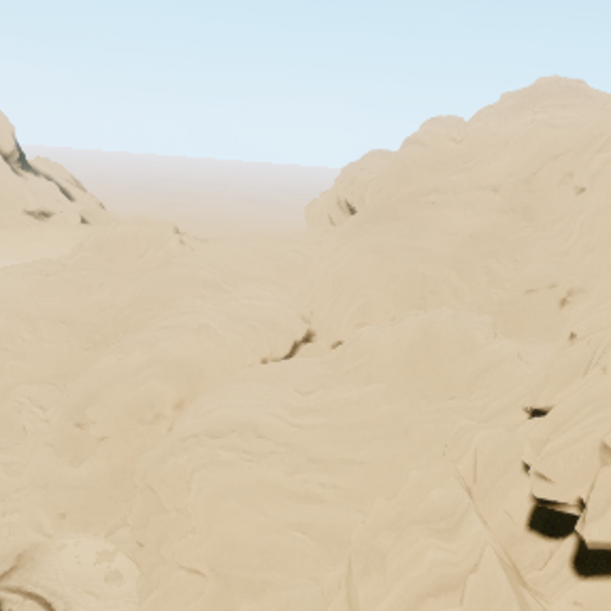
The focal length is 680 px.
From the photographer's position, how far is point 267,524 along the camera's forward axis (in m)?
29.6

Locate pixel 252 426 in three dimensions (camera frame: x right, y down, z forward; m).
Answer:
(-2.34, 5.79, 32.20)

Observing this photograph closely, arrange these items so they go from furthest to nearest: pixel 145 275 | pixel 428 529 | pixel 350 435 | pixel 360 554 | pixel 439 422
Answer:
pixel 145 275
pixel 350 435
pixel 439 422
pixel 360 554
pixel 428 529

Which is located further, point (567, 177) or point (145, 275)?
point (145, 275)

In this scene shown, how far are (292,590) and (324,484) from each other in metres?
4.77

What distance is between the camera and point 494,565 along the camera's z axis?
9260 millimetres

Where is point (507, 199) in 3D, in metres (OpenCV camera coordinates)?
(13.15, -6.75, 43.15)

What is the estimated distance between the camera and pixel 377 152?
59970 mm

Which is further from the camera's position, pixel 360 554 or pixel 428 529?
pixel 360 554

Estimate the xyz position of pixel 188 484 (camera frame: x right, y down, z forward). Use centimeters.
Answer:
(-524, 835, 3179)

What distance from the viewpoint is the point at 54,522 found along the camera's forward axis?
132 ft

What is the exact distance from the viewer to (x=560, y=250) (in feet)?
131

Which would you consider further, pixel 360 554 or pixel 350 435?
pixel 350 435

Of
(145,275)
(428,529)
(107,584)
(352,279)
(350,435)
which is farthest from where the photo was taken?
(145,275)

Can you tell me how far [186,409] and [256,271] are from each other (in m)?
14.6

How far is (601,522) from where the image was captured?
7872 mm

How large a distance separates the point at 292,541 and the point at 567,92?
43.5m

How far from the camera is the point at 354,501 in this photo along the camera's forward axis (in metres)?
29.4

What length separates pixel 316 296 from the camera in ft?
145

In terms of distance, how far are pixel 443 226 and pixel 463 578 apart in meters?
34.2

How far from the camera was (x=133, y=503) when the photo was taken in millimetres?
38122

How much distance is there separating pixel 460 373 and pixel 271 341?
12277 millimetres

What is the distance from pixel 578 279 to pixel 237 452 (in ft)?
69.3
